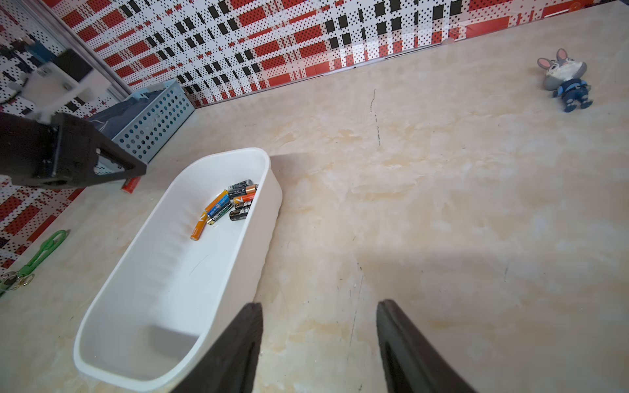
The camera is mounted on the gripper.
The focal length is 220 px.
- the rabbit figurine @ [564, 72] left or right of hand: right
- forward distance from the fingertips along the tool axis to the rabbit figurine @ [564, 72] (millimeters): 231
